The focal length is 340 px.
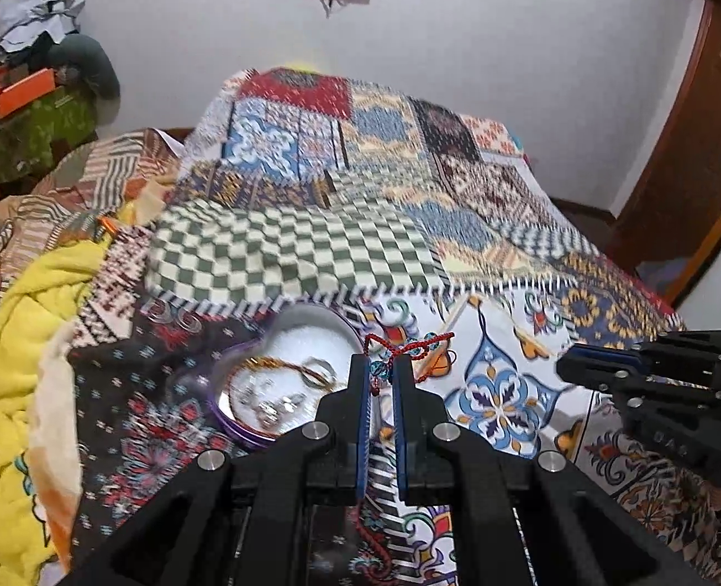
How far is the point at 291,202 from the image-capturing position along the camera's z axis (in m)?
0.430

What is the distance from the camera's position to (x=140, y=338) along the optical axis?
20.3cm

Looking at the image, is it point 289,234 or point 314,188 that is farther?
point 314,188

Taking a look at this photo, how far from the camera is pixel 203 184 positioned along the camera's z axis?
41.3 cm

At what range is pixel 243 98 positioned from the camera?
542 mm

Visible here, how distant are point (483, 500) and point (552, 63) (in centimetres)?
184.2

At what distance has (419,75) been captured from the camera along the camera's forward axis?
1252 millimetres

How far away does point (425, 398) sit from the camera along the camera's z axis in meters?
0.097

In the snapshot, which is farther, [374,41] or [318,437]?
[374,41]

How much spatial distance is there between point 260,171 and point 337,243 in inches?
10.63

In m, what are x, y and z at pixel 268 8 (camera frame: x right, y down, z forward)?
(-0.393, -1.115, 0.956)

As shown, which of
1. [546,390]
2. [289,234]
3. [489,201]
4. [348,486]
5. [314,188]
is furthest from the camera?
[489,201]

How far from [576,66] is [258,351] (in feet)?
6.242

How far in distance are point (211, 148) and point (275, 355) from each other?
428 mm

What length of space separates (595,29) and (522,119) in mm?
698

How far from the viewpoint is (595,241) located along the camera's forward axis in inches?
68.57

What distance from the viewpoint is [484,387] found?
9.23 inches

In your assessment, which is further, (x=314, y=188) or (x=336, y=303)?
(x=314, y=188)

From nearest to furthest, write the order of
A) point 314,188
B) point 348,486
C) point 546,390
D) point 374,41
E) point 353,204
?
point 348,486 → point 546,390 → point 353,204 → point 314,188 → point 374,41

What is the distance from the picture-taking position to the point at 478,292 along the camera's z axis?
0.896ft

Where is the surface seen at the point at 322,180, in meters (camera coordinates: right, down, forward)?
(-0.059, -0.171, 0.497)

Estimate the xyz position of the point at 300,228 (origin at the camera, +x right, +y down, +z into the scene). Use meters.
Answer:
(-0.055, -0.059, 0.304)

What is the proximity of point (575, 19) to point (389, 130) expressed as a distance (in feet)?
4.609
